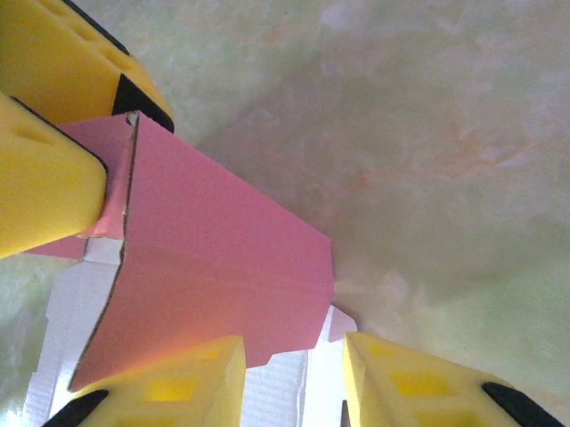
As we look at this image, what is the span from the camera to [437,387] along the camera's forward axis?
0.07m

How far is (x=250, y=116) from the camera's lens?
0.735 feet

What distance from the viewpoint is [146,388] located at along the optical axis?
6.7cm

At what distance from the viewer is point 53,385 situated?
260 millimetres

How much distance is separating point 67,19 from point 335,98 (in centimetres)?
13.2

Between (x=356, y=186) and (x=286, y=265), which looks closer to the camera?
(x=286, y=265)

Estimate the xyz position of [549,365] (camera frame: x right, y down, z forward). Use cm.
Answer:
(10.0, 5.8, 13.1)

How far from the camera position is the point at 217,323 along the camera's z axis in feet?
0.32

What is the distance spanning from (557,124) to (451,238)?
2.53 inches

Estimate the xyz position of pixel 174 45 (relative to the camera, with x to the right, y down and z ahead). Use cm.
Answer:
(-9.1, -13.5, 27.6)

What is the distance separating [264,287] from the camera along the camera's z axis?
117mm

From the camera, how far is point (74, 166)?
0.06 m

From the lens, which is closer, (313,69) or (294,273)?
(294,273)

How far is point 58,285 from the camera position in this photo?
281 millimetres

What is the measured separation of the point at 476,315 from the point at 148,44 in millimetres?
309

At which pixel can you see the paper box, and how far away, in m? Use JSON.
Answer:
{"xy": [223, 258], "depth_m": 0.096}

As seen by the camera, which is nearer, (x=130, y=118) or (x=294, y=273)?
(x=130, y=118)

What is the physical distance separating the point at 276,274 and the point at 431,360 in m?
0.06
